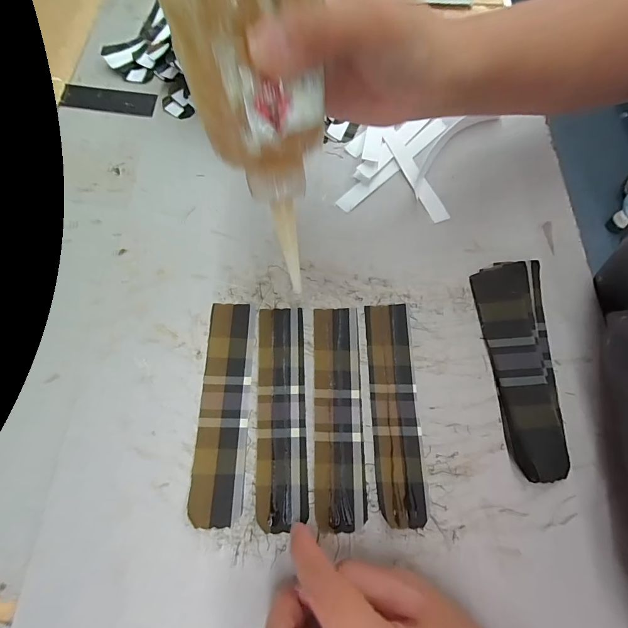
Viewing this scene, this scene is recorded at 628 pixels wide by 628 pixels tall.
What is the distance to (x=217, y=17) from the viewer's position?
0.432 ft

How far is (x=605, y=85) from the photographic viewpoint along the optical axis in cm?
24.1

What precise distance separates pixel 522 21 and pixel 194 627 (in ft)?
1.237

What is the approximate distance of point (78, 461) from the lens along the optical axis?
21.8 centimetres

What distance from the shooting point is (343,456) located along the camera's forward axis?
0.742 feet

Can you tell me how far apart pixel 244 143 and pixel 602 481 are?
0.930ft

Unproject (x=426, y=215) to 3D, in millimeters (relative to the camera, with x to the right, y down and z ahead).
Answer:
(94, -82, 295)

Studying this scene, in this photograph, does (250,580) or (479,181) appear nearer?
(250,580)

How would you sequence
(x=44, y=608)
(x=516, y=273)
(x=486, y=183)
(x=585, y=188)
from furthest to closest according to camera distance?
(x=585, y=188)
(x=486, y=183)
(x=516, y=273)
(x=44, y=608)

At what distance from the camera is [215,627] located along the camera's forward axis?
190 mm

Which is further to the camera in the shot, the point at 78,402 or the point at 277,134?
the point at 78,402

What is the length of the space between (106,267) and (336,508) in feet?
0.773

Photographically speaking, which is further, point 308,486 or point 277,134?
point 308,486

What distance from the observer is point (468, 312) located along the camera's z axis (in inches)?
10.36

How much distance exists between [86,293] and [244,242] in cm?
12.1

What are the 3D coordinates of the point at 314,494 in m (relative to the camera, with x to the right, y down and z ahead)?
(0.000, 0.111, 0.218)

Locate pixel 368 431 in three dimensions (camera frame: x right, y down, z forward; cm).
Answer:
(3.6, 7.7, 23.2)

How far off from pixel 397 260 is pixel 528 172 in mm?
155

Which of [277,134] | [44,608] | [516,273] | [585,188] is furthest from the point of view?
[585,188]

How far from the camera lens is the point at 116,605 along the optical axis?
193mm

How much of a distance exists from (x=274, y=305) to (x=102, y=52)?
1.024ft

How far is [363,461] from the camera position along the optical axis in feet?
0.741

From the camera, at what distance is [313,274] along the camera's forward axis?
27.4 cm
